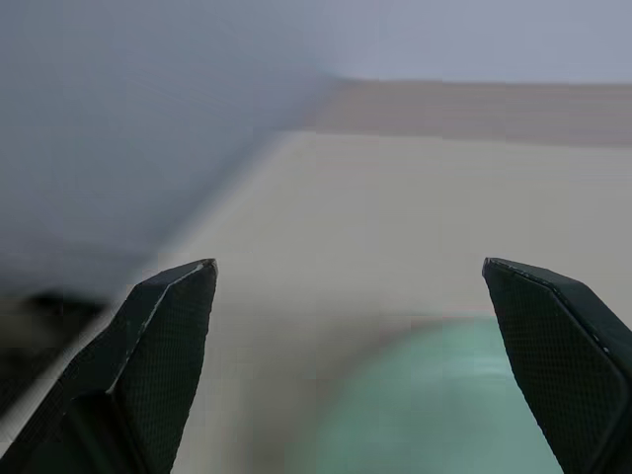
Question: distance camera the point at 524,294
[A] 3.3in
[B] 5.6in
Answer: A

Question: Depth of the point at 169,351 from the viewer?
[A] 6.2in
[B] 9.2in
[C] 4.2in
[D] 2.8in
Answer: D

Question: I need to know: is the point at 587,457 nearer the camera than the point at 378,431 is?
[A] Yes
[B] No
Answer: A

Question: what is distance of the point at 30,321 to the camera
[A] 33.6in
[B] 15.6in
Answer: A

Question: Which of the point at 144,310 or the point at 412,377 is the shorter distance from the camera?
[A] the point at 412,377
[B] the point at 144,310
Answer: B

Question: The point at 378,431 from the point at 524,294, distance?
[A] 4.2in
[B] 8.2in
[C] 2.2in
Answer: A

